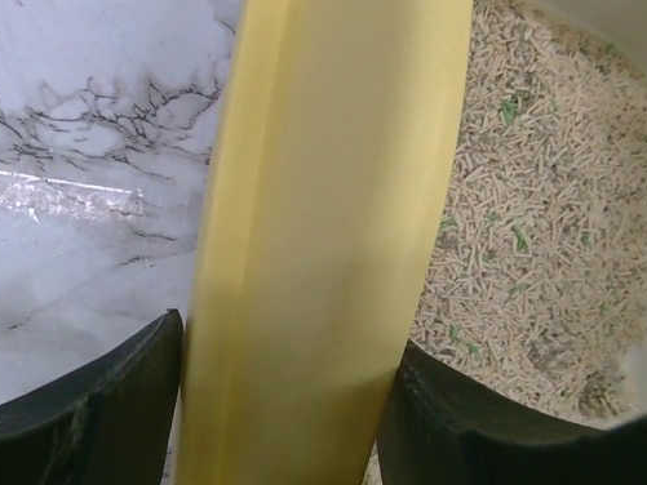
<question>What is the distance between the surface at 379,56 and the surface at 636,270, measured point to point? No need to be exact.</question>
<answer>Best guess: 261 millimeters.</answer>
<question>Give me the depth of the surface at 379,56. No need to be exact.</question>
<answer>Roughly 99 millimeters from the viewpoint.</answer>
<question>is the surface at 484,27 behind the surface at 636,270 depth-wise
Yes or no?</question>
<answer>no</answer>
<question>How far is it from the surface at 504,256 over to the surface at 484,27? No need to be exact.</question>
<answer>approx 112 millimeters</answer>
